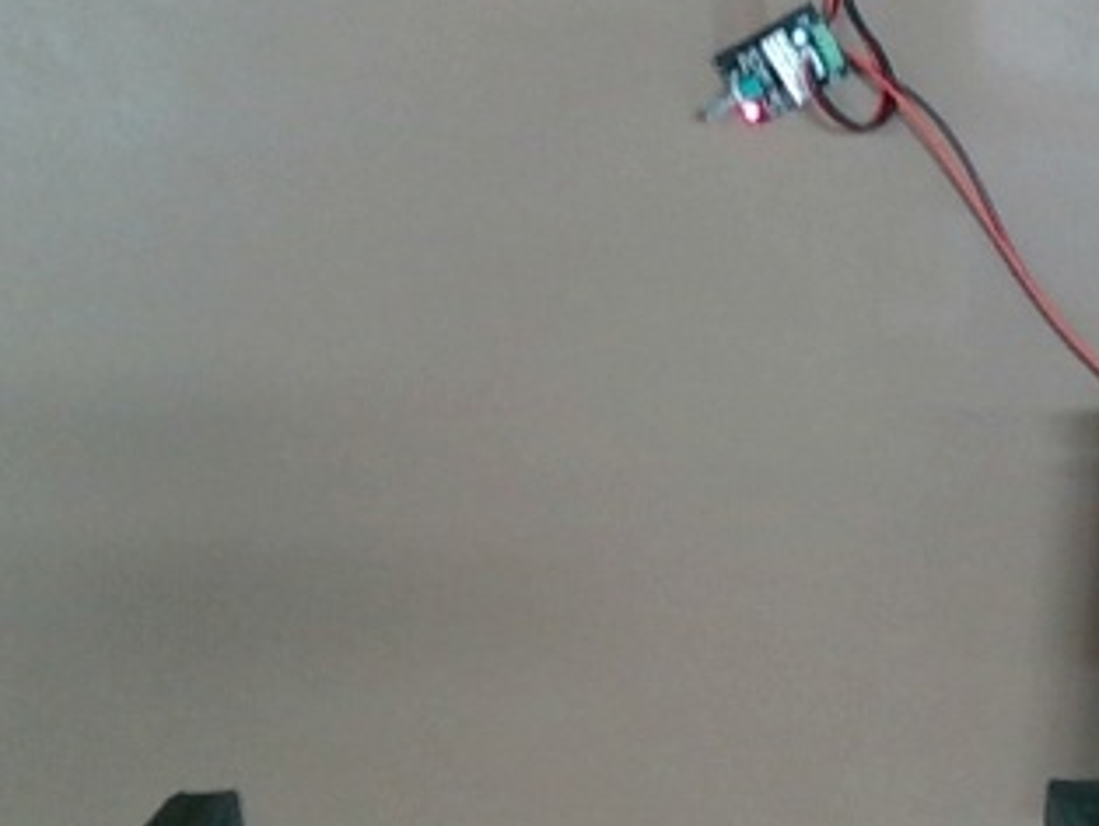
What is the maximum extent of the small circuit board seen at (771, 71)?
6.2 cm
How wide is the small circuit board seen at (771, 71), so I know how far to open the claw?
3.6 cm
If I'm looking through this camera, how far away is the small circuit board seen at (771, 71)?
58.6 cm
